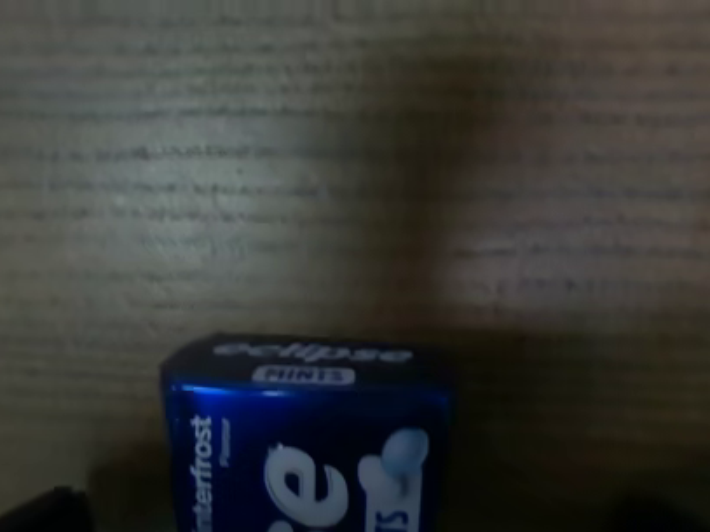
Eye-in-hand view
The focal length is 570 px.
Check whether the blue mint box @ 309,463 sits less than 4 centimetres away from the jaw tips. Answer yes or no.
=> yes
